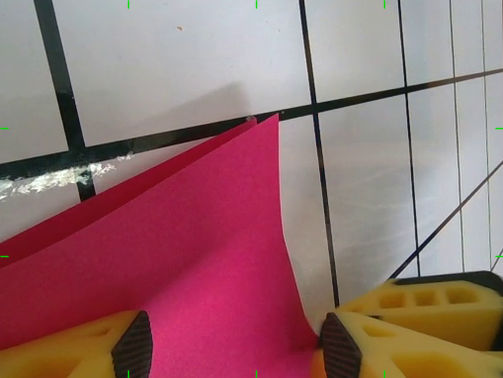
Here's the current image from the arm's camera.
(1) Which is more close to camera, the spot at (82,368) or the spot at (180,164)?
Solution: Going with the spot at (82,368).
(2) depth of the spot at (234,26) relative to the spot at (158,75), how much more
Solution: Approximately 0.8 inches.
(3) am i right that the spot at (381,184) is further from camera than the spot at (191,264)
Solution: Yes
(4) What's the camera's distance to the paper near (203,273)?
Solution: Maybe 4.4 inches.
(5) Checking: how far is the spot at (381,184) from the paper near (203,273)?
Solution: Roughly 5.1 inches.
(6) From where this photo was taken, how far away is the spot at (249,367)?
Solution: Somewhere near 5.2 inches.
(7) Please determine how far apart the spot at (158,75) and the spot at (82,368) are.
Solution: ~2.8 inches
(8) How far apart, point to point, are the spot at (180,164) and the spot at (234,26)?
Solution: 1.9 inches or so.
